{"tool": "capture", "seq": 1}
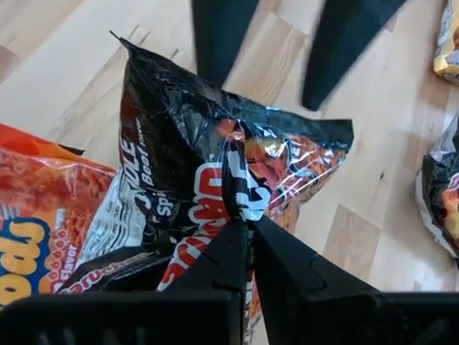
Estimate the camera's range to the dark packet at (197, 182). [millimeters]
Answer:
102 millimeters.
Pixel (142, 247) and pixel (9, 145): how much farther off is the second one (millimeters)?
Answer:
40 millimeters.
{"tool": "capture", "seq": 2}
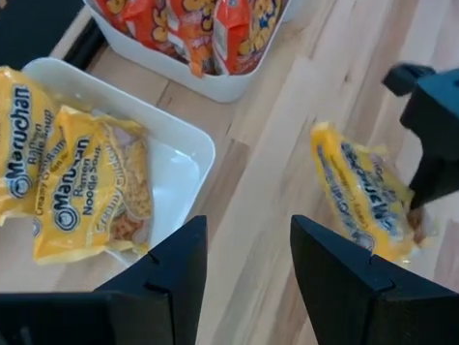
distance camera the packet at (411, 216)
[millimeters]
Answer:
271 millimeters.
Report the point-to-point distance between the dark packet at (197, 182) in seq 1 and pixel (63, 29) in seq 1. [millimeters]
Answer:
206 millimeters.
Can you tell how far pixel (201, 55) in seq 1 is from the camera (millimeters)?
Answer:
133 millimeters.
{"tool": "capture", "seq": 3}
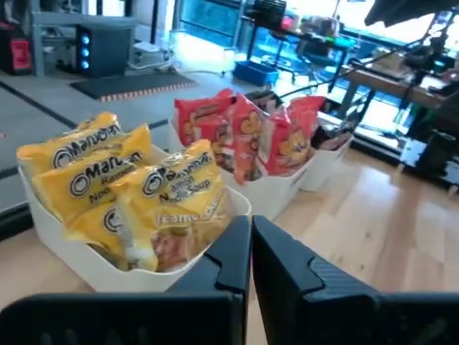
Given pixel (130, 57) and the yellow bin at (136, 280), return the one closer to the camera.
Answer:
The yellow bin at (136, 280).
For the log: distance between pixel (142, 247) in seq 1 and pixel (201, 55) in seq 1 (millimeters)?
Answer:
82 millimeters.
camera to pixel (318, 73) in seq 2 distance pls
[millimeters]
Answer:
424 millimeters.
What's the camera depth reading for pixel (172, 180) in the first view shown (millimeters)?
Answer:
106 millimeters.
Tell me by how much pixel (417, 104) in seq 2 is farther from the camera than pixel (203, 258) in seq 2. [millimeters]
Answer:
115 millimeters.
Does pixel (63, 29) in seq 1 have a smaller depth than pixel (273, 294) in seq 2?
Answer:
Yes.
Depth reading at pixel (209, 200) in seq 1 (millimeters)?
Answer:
102 millimeters.
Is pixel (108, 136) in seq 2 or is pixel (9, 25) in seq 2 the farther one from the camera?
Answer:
Pixel (9, 25) in seq 2.
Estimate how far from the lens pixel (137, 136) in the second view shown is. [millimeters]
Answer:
328 millimeters.
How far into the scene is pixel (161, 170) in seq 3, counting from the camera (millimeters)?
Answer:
251 millimeters.
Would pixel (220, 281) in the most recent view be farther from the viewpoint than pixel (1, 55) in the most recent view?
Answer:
No.
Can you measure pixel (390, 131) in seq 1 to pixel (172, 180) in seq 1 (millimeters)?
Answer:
277 millimeters.
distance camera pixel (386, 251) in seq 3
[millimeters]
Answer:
435 millimeters.
